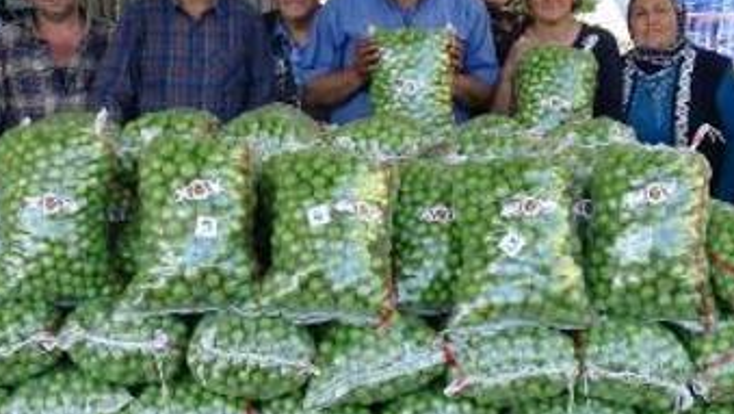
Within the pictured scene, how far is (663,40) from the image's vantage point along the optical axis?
351 cm

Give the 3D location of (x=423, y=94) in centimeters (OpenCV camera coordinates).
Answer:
(14, -28, 289)

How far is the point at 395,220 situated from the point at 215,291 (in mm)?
385

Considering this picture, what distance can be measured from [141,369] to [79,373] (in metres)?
0.12

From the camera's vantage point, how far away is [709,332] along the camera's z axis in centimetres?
208

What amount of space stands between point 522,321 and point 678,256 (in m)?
0.30

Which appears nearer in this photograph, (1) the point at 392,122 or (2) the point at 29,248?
(2) the point at 29,248

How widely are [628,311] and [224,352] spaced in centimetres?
73

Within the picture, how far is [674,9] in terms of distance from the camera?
352cm

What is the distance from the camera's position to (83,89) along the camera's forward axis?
3.34 m

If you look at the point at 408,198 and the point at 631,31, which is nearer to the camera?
the point at 408,198

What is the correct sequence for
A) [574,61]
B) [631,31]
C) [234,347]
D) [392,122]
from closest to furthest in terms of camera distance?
[234,347], [392,122], [574,61], [631,31]

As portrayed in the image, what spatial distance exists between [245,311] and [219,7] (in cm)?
149

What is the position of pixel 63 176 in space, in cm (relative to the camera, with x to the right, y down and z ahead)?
(-54, -5, 203)

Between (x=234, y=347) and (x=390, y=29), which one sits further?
(x=390, y=29)

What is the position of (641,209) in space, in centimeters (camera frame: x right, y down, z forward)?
(49, 0, 205)

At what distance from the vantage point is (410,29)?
2.99 meters

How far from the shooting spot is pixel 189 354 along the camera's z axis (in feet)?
6.54

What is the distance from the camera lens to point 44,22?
341 cm

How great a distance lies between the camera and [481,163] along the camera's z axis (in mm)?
2156

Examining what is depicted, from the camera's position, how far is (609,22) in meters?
21.5

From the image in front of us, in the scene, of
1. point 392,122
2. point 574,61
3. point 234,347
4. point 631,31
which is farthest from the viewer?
point 631,31

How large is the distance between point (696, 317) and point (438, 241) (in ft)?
1.59
